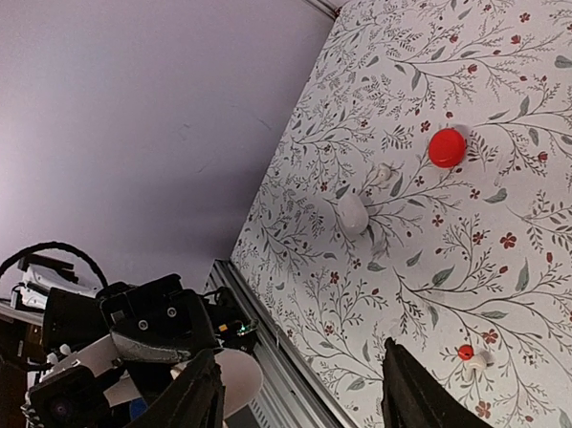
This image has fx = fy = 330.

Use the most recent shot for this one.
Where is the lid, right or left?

right

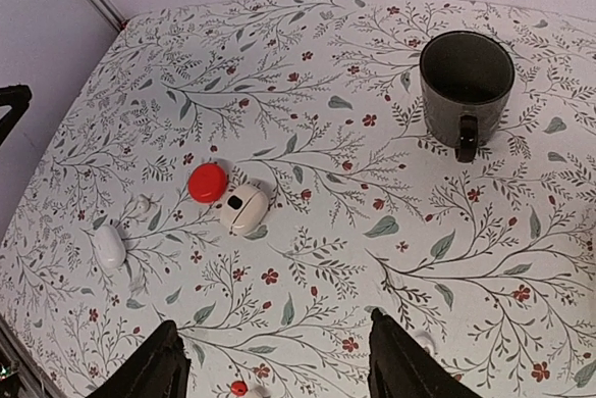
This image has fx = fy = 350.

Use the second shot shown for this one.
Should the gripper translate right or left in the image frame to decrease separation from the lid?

left

